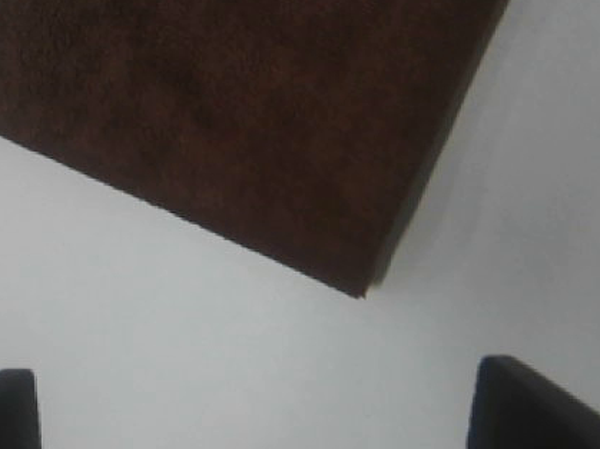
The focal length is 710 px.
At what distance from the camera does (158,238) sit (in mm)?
264

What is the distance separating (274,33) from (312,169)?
0.147ft

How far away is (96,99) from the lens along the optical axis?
255mm

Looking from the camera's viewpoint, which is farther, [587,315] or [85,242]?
[85,242]

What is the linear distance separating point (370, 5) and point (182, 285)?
4.68 inches

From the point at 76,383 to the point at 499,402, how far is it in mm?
219

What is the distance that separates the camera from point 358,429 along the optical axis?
0.248 meters

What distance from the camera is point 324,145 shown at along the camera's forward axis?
0.227 metres

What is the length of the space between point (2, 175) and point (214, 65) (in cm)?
10.9

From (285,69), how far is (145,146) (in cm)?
5.9

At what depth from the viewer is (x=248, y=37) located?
0.231m

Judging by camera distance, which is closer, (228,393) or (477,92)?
(477,92)

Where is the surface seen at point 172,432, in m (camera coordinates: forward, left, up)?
(0.275, 0.049, -0.081)

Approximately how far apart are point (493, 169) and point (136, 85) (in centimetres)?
12.2

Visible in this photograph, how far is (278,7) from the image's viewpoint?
22.6cm

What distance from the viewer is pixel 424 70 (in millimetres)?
215

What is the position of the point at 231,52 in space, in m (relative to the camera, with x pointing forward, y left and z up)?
(0.234, 0.023, 0.056)

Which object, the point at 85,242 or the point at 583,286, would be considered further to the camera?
the point at 85,242

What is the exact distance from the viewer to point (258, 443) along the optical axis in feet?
0.862

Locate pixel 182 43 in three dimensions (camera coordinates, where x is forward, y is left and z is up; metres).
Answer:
(0.240, 0.040, 0.061)

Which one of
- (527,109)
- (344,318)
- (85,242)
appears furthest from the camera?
(85,242)

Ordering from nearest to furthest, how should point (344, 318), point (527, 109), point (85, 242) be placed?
point (527, 109) < point (344, 318) < point (85, 242)

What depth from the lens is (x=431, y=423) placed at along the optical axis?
0.239 m
